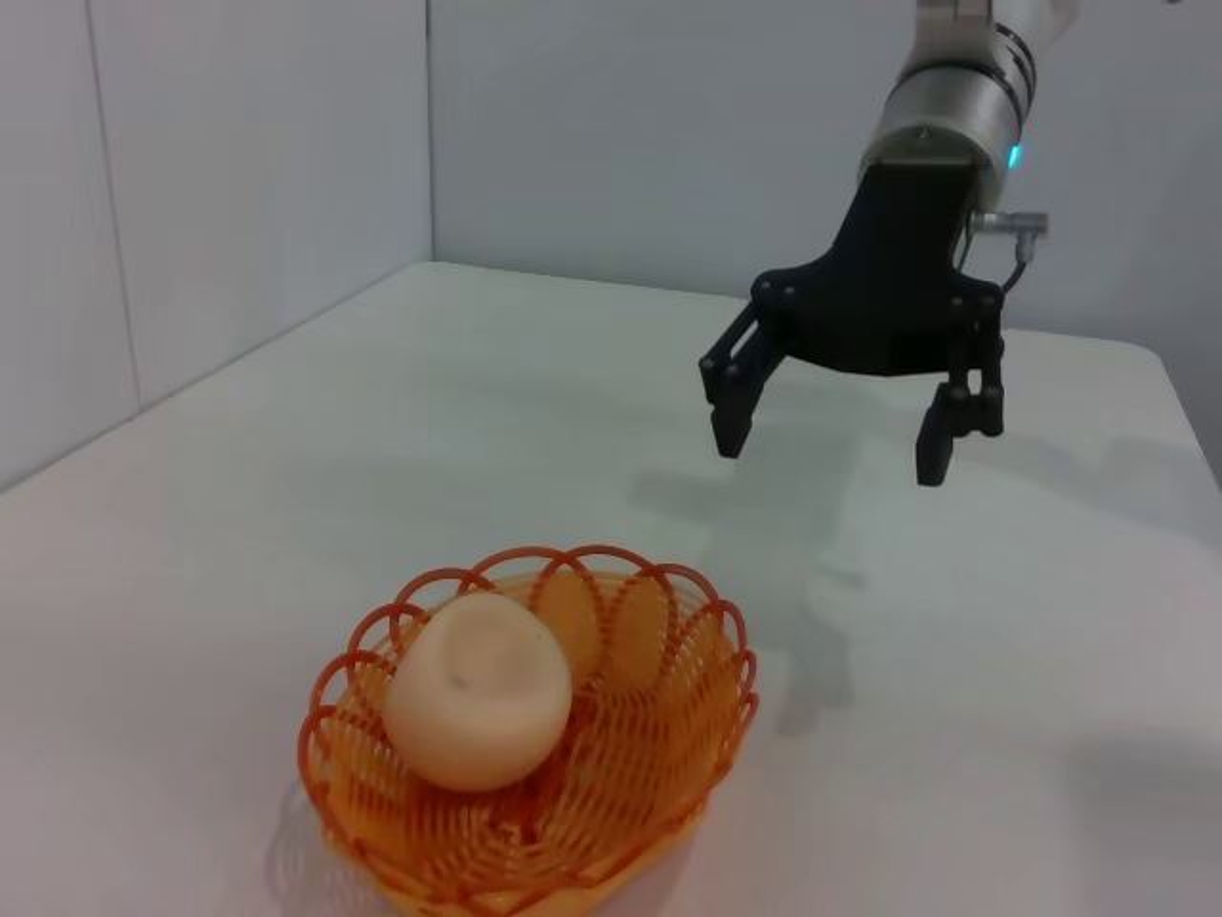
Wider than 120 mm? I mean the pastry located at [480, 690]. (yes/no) no
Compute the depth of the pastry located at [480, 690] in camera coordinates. 352 mm
